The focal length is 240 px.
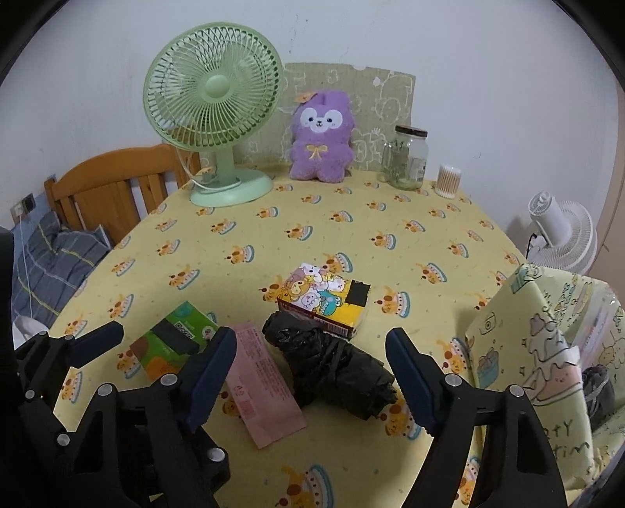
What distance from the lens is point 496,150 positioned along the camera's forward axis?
474 millimetres

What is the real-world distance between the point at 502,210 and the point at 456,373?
2.319 feet

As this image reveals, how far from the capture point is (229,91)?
255mm

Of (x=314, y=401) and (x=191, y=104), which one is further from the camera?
(x=191, y=104)

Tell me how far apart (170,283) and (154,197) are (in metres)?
0.556

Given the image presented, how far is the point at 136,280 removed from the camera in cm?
24.6

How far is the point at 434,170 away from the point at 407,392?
636 mm

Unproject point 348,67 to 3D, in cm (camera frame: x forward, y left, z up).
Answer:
(41.4, -8.8, 46.8)

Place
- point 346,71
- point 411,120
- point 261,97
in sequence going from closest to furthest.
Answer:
1. point 261,97
2. point 346,71
3. point 411,120

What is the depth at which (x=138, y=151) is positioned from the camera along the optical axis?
52.4 centimetres

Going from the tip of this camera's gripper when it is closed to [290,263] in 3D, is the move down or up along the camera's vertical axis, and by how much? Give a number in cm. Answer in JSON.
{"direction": "up", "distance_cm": 4.2}

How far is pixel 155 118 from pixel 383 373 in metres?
0.409

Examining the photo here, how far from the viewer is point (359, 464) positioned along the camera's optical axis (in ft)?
0.381

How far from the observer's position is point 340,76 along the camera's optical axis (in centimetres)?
43.1

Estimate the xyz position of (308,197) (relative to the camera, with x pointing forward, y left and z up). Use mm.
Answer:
(428, 4, 128)

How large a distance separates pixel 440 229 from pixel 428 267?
116mm

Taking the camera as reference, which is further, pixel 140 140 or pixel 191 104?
pixel 140 140

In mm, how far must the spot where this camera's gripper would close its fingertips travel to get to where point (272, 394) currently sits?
60

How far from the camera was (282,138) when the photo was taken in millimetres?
543

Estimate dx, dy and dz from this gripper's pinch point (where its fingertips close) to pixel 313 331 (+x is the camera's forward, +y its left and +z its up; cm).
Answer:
(3.0, -0.1, -0.6)

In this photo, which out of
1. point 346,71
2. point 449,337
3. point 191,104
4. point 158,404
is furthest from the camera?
point 346,71

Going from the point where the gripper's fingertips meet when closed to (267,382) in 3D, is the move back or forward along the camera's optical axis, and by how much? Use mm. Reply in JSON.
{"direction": "forward", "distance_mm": 24}

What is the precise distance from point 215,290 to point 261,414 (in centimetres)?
14.4

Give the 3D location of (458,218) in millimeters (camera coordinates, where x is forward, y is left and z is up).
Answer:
(392, -284, 94)

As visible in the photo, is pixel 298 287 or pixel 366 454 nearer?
pixel 366 454

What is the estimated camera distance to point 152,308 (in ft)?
0.709

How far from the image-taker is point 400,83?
0.423m
